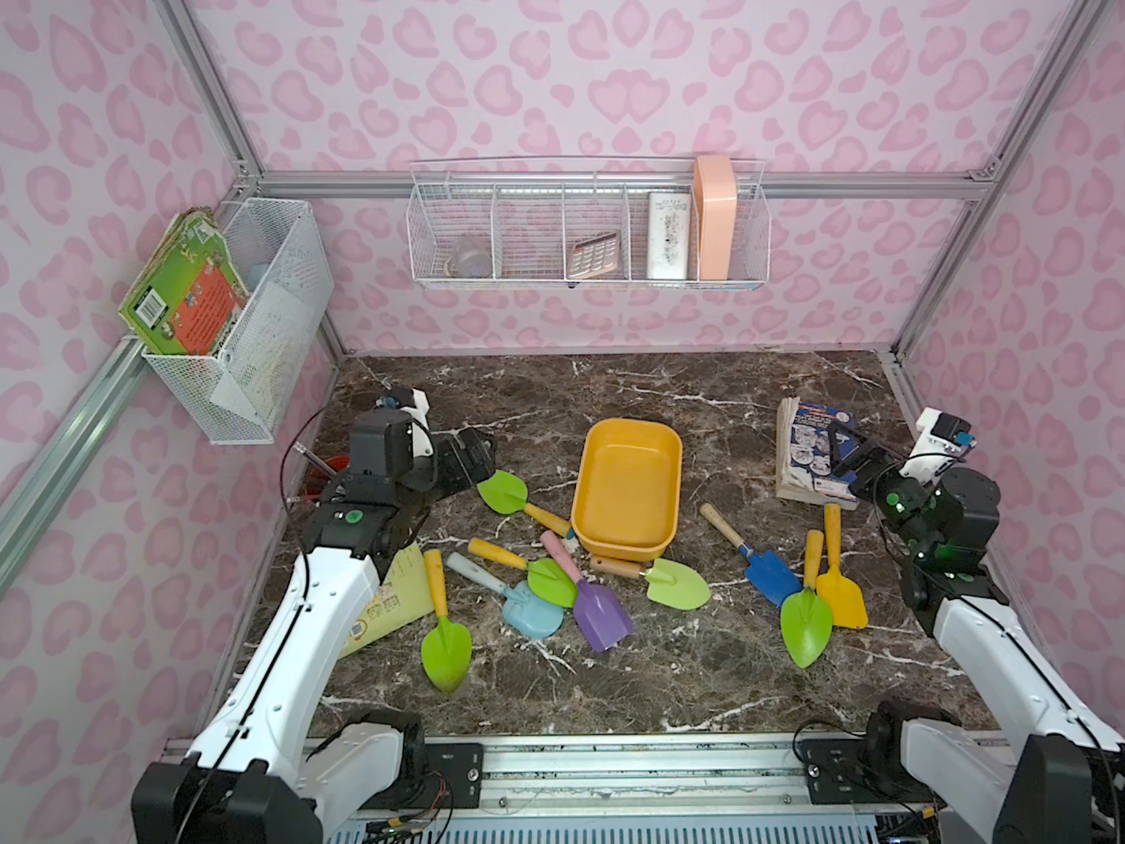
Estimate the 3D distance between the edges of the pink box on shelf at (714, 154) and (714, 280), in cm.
18.4
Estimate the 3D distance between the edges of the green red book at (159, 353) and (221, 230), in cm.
18.3
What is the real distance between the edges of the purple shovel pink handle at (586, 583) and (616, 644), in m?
0.095
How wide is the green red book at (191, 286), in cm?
15.5
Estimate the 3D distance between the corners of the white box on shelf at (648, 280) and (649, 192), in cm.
13.8
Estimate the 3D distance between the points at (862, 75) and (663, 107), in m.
0.294
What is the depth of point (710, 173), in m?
0.846
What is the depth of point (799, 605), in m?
0.872
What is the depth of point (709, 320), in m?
1.221
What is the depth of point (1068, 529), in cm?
86.0
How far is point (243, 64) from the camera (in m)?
0.847
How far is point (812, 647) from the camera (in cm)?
84.8
